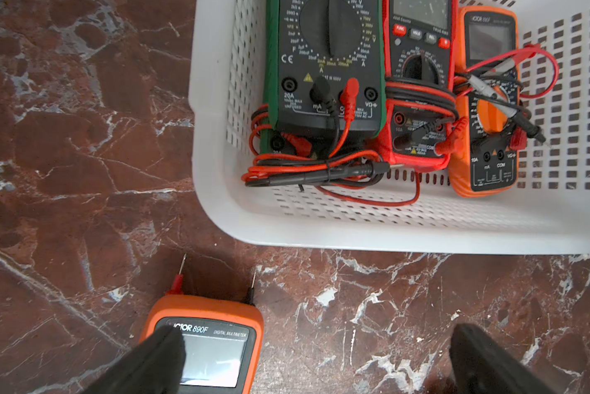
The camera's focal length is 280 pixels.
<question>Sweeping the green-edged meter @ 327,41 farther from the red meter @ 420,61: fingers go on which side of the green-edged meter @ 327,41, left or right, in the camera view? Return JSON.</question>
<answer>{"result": "right"}</answer>
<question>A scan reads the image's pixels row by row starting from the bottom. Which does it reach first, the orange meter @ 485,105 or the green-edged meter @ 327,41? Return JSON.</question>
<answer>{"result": "the orange meter"}</answer>
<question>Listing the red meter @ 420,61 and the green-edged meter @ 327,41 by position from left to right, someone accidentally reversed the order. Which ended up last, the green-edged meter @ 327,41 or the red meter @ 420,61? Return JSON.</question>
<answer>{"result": "the green-edged meter"}</answer>
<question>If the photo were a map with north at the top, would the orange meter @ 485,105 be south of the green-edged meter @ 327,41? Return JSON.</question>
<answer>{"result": "yes"}</answer>
